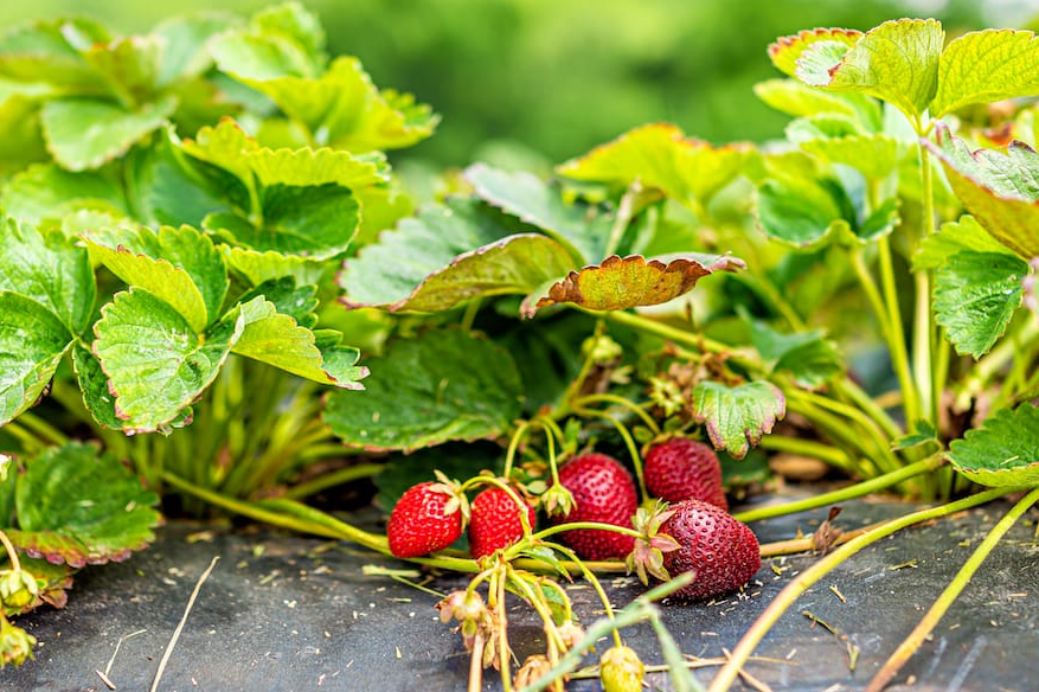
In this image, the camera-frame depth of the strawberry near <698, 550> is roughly 34.6cm.
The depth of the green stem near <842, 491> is 39.4cm.
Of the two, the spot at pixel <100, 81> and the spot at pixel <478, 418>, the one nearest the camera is the spot at pixel <478, 418>.
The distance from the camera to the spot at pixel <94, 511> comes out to 39.3cm.
